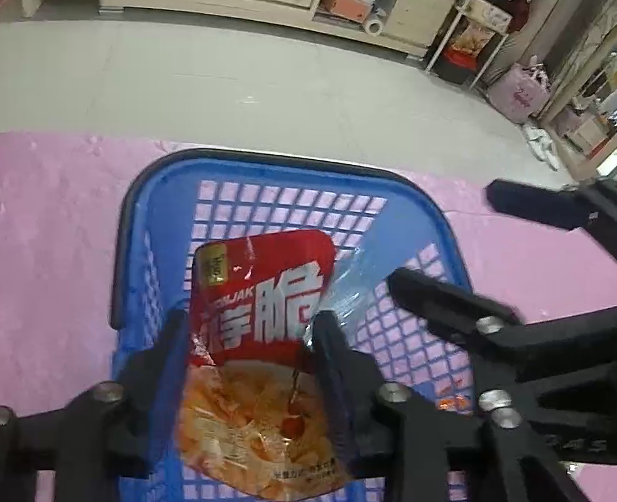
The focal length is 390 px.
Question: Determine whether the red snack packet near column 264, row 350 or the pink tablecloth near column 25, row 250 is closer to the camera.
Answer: red snack packet

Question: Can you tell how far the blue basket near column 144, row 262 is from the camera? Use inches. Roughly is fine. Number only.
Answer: 6

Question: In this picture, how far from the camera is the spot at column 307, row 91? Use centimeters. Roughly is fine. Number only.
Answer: 115

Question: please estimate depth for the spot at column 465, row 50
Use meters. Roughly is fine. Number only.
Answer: 1.44

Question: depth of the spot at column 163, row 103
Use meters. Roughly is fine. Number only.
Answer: 0.93

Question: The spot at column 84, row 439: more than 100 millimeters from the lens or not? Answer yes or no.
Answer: No.

